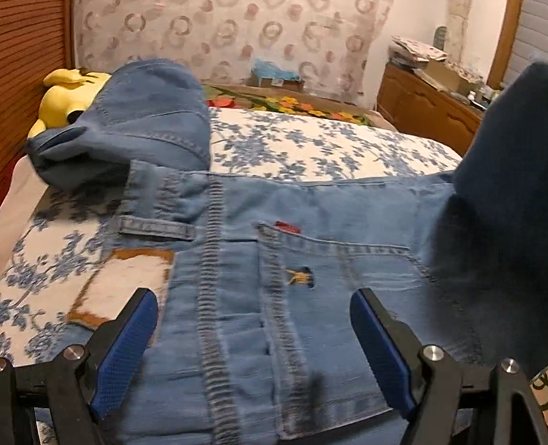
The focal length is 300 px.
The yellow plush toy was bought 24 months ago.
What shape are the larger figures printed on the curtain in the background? They are ring-shaped circles.
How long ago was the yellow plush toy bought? It was bought 24 months ago.
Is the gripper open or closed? The gripper is open.
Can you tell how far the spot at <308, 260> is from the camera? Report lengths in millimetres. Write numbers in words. two hundred six millimetres
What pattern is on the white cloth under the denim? It has a blue floral pattern.
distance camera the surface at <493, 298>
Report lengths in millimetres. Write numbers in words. two hundred eighteen millimetres
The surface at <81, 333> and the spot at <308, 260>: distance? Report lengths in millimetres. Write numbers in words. one hundred fifty-one millimetres
